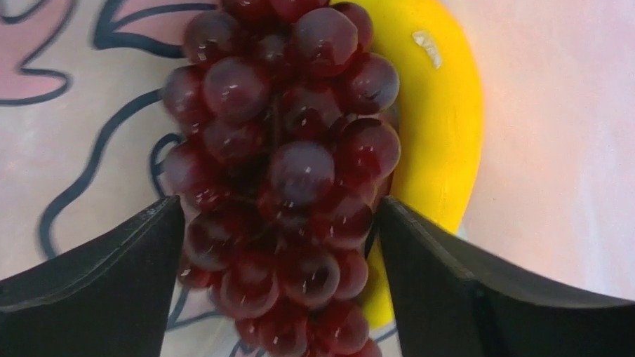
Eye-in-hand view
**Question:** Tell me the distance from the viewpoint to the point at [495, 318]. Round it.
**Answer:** 7cm, roughly.

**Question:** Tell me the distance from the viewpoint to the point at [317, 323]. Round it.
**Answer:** 16cm, roughly.

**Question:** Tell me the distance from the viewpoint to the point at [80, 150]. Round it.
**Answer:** 16cm, roughly.

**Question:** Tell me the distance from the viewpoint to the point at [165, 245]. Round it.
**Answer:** 13cm, roughly.

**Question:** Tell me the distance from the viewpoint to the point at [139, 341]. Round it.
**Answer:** 11cm, roughly.

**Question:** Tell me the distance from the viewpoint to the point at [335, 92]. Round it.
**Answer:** 14cm, roughly.

